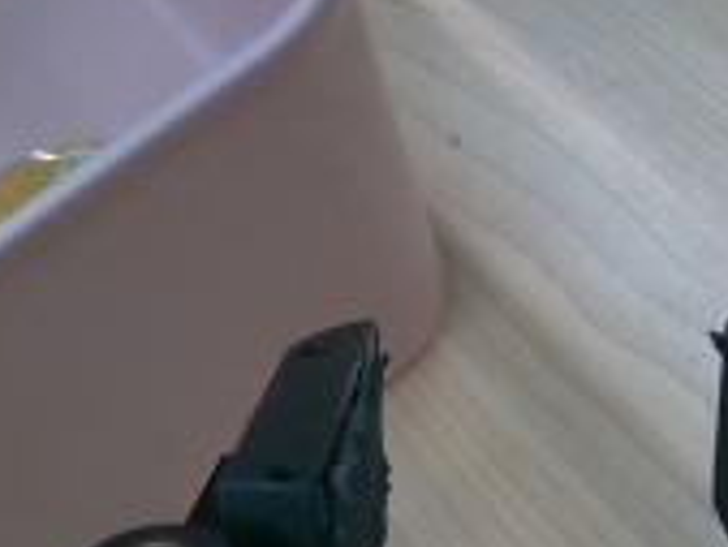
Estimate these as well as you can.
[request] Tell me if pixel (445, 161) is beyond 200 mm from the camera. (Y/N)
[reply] Y
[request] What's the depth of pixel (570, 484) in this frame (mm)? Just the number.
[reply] 215
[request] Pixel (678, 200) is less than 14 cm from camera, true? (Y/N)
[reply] N
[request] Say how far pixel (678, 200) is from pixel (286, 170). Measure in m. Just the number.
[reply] 0.131
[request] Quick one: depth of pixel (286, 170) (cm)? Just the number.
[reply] 15.1
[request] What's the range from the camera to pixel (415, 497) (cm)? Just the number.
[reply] 22.3
